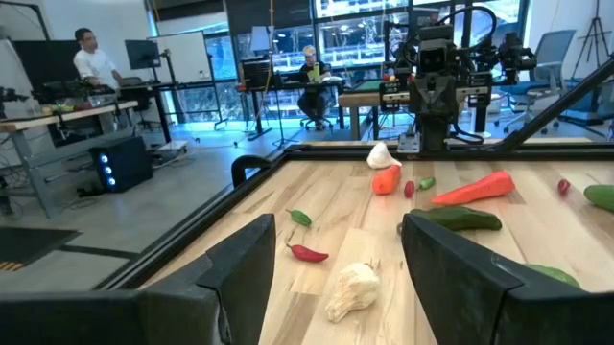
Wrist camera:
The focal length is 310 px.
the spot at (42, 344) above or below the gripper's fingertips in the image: below
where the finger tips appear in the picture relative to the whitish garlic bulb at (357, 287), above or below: above
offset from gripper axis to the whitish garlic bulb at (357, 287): 0.04 m to the right, 0.15 m down
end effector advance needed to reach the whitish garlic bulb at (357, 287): 0.15 m
